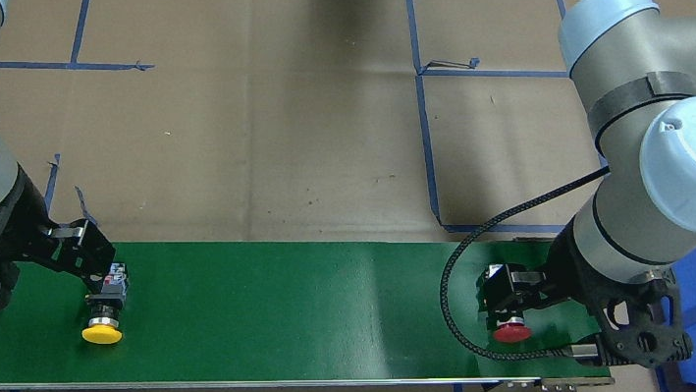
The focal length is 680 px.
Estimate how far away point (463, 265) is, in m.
0.77
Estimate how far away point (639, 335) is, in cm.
51.6
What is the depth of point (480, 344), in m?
0.73
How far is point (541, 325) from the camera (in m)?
0.74
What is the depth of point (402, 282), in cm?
76.3
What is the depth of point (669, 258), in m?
0.48
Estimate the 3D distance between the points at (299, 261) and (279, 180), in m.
0.15
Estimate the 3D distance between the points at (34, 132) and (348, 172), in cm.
41.8
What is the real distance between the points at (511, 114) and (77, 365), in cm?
64.1
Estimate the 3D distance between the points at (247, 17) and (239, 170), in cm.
25.5
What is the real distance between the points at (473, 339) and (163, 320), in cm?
33.2
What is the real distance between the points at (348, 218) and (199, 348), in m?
0.25
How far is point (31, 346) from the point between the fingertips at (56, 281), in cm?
8.5
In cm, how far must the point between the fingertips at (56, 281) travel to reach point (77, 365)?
9.2
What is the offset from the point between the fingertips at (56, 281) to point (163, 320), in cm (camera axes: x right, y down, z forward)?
9.8, 5.2, 4.5
